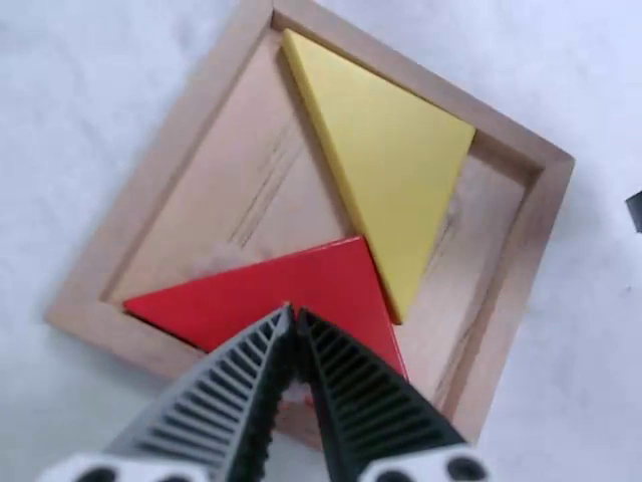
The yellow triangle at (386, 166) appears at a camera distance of 15.2 centimetres.
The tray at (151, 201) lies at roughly 13.7 centimetres from the camera.
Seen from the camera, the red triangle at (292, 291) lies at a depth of 13.9 centimetres.
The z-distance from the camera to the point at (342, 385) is 9.6 centimetres.
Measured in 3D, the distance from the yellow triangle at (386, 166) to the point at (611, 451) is 12.1 centimetres.
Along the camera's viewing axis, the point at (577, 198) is 16.6 centimetres out.
